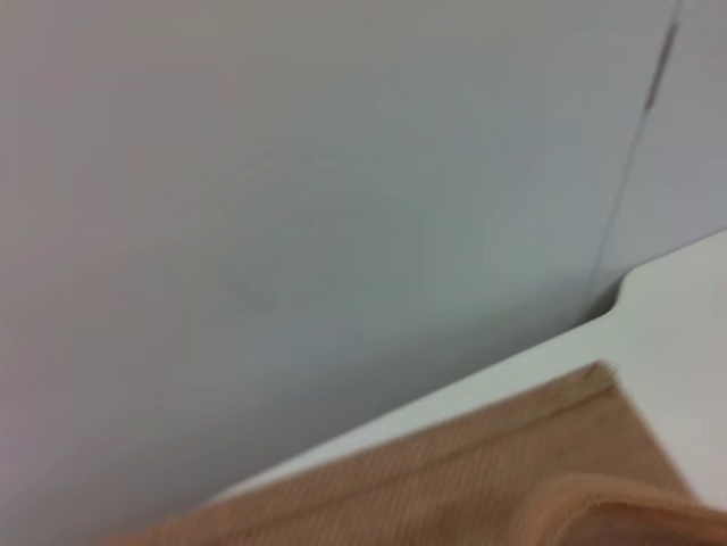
So how far away from us is the surface at <663, 243> in this picture? Reply in plain English.
The depth is 46 centimeters.
What's the range from the camera to the surface at <594, 83>? Reply in plain English.
I'd say 34 centimeters.
Which one is deeper in the image, the surface at <569, 80> or the surface at <66, 91>? Reply in plain English.
That would be the surface at <569, 80>.
how far is the surface at <594, 83> from the surface at <569, 80> in real life
Reply in plain English.
Around 2 centimeters, point to point.
